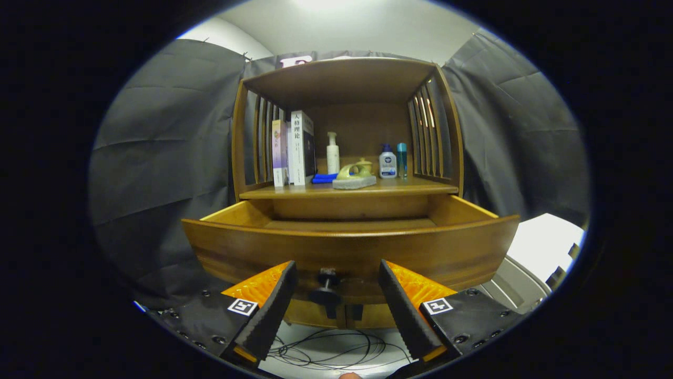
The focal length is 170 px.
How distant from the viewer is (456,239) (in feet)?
0.485

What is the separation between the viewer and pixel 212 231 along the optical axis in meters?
0.183

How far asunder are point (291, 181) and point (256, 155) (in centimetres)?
15.6

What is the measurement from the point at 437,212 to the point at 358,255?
0.337 metres

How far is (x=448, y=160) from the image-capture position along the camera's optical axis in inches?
16.09

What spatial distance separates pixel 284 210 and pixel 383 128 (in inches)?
20.72

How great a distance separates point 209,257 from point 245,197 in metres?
0.222

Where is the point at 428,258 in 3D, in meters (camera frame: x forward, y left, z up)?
(0.156, -0.094, -0.075)

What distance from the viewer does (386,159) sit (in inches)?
22.35

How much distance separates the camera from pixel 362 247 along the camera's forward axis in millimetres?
160

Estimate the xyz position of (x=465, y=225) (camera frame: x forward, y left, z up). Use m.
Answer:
(0.146, -0.134, -0.036)

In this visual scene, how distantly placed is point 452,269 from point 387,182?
0.355 metres

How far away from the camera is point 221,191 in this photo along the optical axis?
791mm

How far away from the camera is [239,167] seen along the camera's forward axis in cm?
39.4

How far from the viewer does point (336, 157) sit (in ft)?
1.932

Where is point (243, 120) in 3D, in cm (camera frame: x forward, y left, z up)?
(37.5, 26.5, 23.8)

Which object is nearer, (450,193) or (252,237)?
(252,237)

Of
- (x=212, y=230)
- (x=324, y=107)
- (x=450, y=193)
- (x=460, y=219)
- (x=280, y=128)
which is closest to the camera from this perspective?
(x=212, y=230)

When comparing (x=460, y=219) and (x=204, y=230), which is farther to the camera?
(x=460, y=219)

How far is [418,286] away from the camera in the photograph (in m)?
0.093

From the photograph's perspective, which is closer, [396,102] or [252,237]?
[252,237]

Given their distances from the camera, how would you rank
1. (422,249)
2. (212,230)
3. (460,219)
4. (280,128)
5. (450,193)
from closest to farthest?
(422,249)
(212,230)
(460,219)
(450,193)
(280,128)

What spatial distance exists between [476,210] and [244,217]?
493 millimetres
